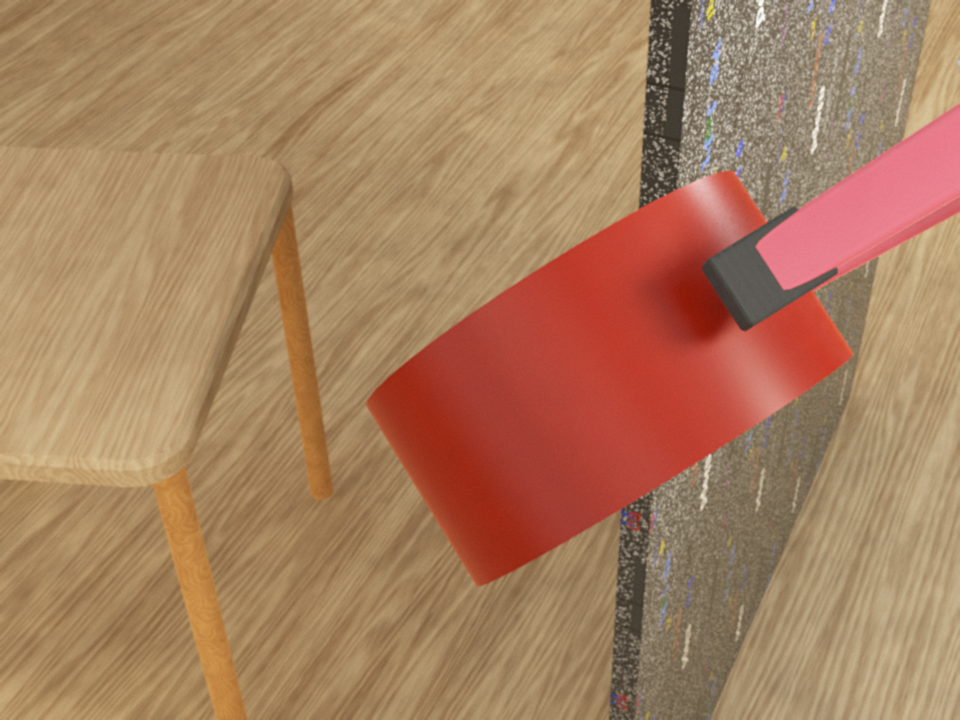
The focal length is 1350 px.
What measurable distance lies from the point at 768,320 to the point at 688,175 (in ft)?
1.445

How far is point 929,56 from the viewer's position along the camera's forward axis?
2.392m

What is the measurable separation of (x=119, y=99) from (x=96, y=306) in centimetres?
128.3

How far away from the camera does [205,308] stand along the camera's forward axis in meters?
1.175

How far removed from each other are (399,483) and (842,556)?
527mm

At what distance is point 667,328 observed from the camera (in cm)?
26.3

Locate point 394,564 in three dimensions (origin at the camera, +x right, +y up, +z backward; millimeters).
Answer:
(-98, -234, -1548)

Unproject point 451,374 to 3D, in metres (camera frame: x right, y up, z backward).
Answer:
(-0.006, -0.003, -0.272)

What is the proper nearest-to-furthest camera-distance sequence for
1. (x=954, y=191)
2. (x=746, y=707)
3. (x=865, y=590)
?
(x=954, y=191)
(x=746, y=707)
(x=865, y=590)

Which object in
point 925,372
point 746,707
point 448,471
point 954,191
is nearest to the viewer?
point 954,191

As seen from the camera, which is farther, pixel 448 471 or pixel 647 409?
pixel 448 471

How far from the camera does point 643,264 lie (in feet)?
0.870

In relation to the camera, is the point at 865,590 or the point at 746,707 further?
the point at 865,590

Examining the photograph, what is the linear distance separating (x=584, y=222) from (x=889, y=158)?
5.894 ft

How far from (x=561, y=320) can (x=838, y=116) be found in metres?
0.865

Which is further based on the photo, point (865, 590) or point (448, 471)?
point (865, 590)

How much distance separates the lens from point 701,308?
26.6cm

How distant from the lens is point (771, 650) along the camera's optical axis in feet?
4.735

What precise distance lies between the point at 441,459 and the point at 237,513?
1.373m

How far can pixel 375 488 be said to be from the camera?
1639mm

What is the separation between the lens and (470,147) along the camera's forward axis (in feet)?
7.254

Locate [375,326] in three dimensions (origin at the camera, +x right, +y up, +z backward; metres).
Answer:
(-0.145, 0.046, -1.872)

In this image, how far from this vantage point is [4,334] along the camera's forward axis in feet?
3.792
